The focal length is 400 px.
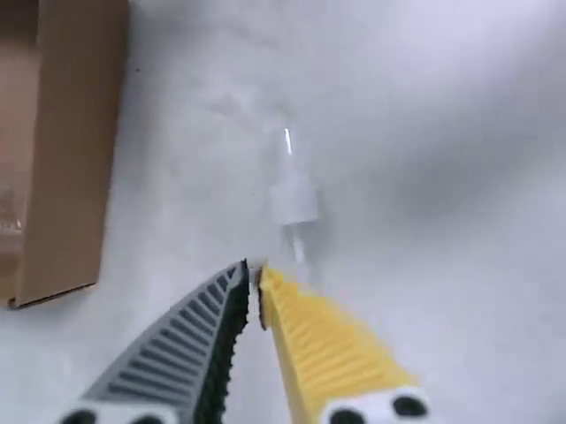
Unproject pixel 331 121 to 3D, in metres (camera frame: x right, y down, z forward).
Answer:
(0.024, -0.047, 0.204)

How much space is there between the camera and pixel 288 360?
0.096m

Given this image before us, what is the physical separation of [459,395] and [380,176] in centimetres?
10.8

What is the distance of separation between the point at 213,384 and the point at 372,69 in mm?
166

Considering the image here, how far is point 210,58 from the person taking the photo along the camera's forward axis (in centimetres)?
22.3

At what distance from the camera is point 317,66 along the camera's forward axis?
0.207 metres

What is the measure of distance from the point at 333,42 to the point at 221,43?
62 mm

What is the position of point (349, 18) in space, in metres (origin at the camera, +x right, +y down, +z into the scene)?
(0.033, -0.099, 0.202)

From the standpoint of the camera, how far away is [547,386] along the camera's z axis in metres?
0.173

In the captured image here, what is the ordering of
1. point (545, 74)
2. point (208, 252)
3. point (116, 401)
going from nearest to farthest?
point (116, 401)
point (545, 74)
point (208, 252)

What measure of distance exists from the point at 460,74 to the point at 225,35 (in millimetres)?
124

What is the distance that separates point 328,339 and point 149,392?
42 millimetres

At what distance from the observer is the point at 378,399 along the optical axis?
0.251 feet

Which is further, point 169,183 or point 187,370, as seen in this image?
point 169,183

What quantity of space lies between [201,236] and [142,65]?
0.106 metres

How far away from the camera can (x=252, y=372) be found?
8.15 inches

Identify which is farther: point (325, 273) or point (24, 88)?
point (24, 88)

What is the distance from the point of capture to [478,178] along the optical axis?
0.184 m

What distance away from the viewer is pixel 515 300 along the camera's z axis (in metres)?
0.177

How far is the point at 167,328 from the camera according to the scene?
100 millimetres

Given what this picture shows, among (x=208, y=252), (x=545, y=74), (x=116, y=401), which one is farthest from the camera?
(x=208, y=252)

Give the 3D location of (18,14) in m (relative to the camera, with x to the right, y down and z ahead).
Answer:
(-0.169, -0.127, 0.252)
